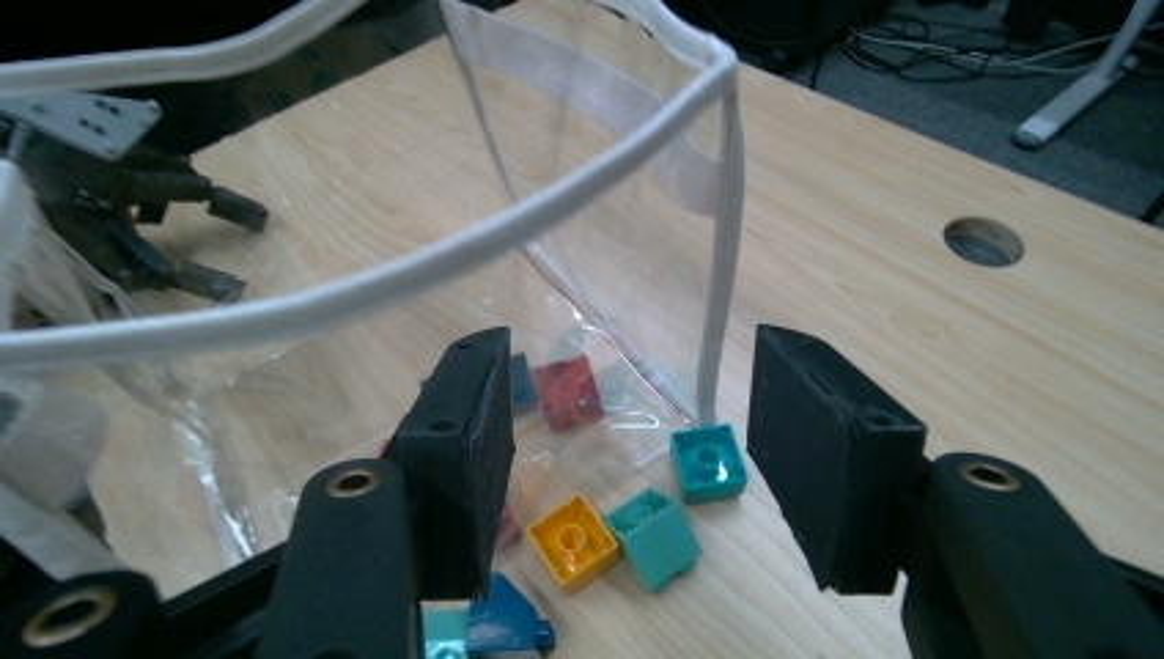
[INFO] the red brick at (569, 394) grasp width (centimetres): 3.1
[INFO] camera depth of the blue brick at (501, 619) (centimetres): 25.0
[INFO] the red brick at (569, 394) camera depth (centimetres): 32.6
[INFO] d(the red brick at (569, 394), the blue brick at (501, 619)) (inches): 4.7
